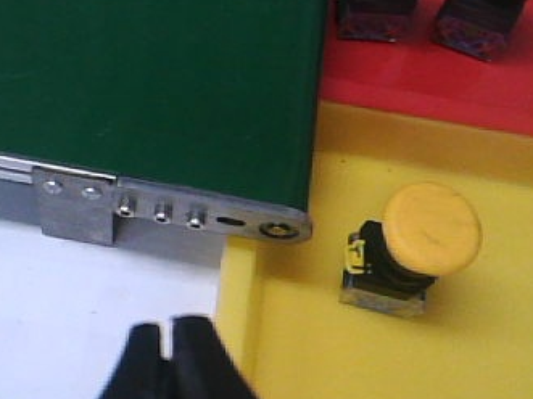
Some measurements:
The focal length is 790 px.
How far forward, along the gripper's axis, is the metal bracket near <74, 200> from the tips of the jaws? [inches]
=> 8.1in more.
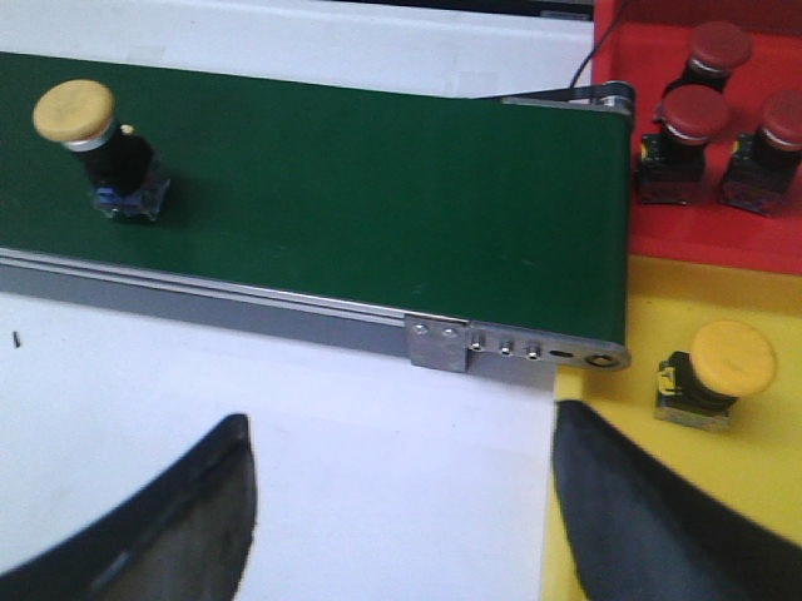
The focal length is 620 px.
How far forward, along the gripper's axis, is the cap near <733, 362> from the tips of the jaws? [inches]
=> 6.2in more.
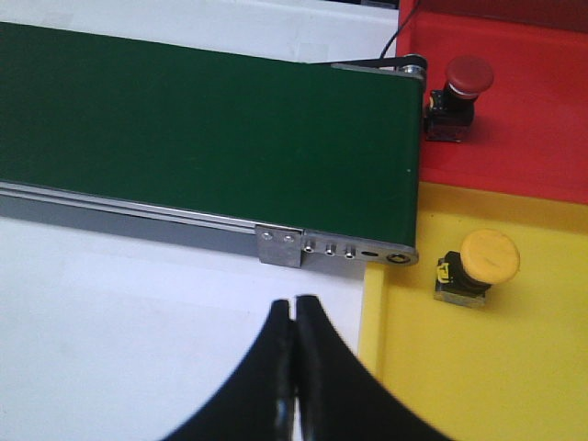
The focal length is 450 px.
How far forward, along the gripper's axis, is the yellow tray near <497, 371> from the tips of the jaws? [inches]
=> 6.9in more.
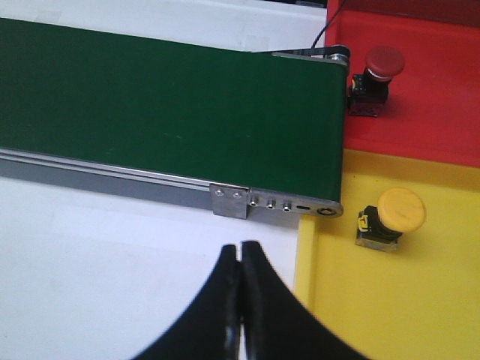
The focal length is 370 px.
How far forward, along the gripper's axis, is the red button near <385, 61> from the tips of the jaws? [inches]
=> 11.0in more.
